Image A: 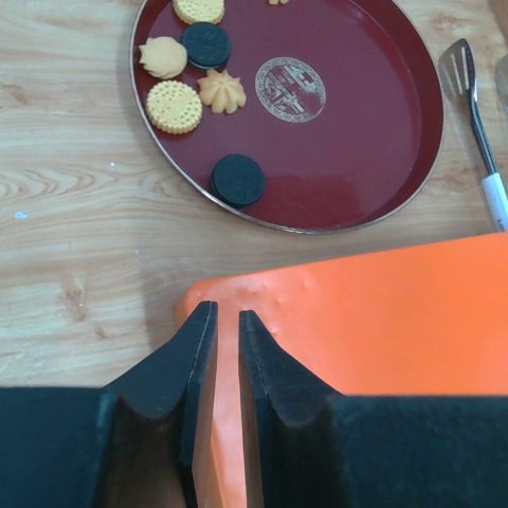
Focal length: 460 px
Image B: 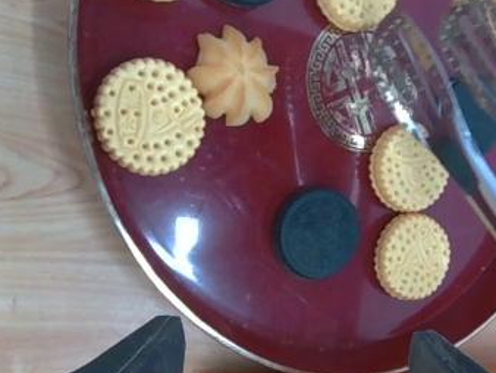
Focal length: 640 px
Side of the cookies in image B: left.
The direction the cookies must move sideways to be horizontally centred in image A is right.
